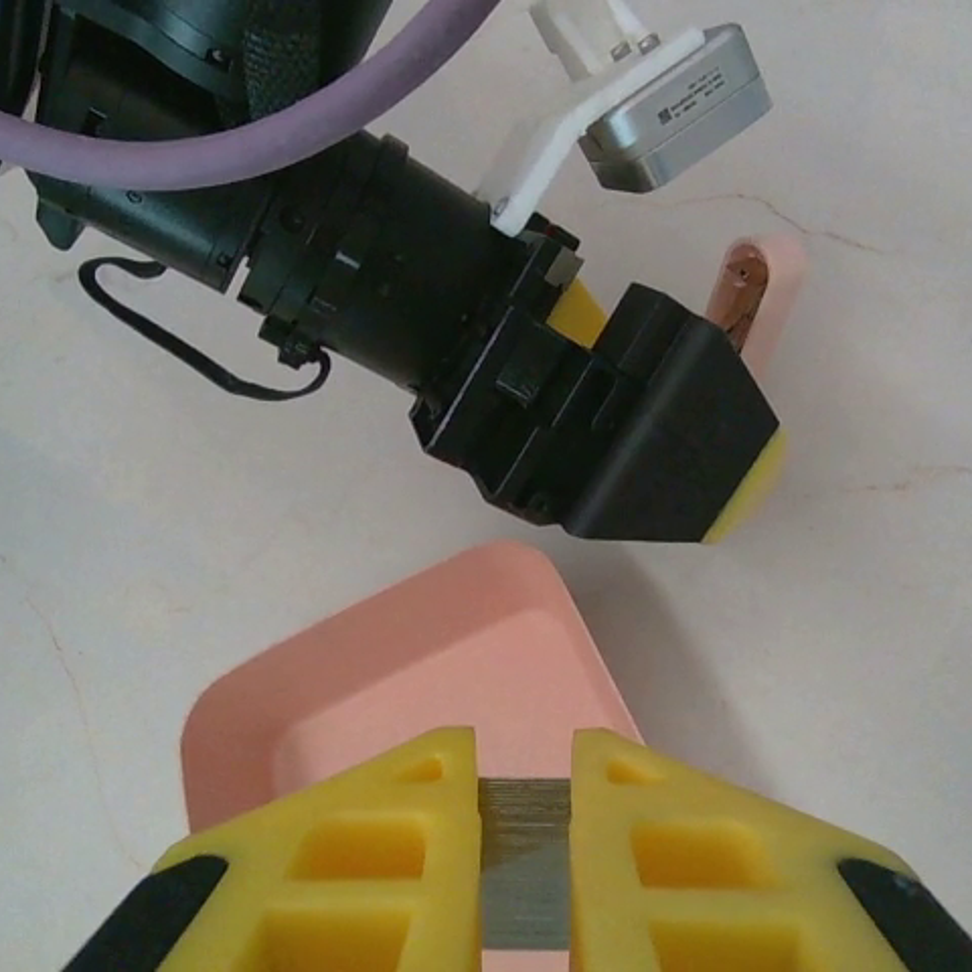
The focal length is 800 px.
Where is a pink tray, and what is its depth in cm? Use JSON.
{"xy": [422, 669], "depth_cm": 27.3}
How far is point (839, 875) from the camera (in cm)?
6.1
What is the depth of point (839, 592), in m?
0.258
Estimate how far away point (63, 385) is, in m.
0.413
